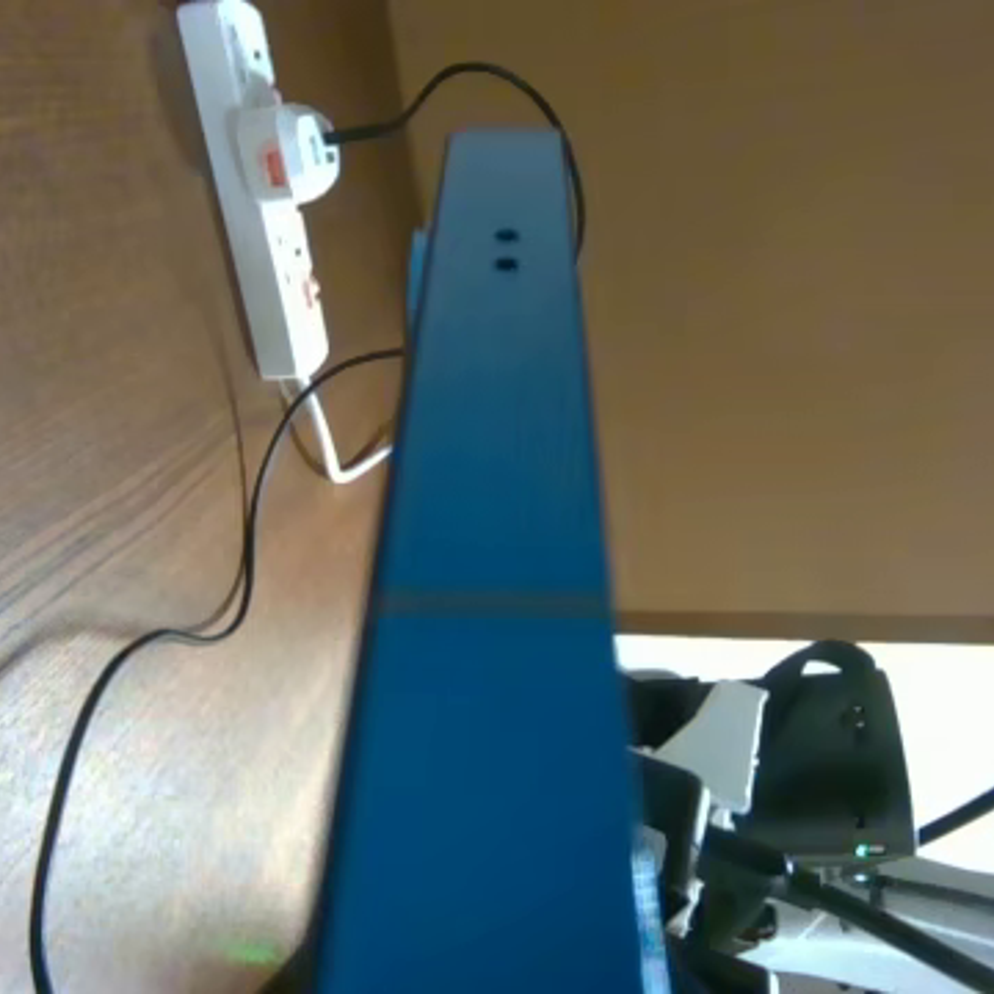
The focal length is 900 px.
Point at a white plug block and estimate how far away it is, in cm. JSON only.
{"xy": [263, 222], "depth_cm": 49.9}
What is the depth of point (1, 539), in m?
0.33
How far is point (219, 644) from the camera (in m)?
0.48
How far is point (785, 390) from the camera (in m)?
0.87
